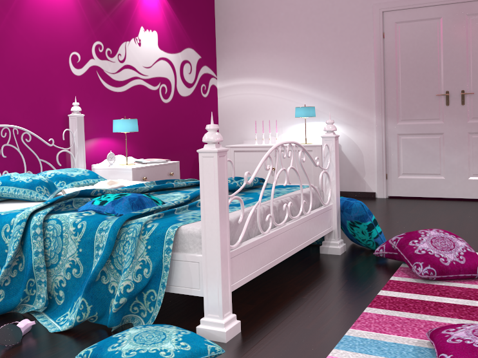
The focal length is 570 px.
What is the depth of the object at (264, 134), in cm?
657.9
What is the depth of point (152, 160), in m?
5.307
